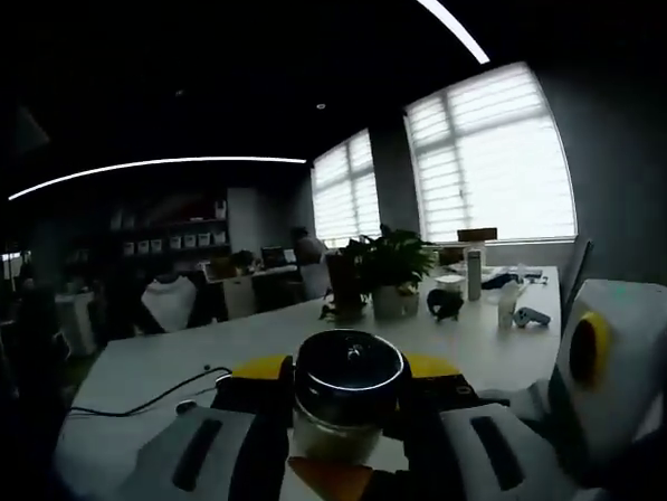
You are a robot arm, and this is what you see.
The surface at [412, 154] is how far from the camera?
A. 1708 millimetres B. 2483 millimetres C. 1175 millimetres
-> B
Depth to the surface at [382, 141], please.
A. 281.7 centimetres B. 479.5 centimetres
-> A
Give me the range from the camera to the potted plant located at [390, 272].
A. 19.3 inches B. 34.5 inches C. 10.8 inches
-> B
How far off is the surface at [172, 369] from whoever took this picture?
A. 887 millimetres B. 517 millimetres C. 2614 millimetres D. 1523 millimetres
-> B
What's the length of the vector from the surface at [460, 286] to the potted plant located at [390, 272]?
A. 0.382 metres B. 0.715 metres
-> A
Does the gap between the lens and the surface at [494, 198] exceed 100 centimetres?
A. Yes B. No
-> A
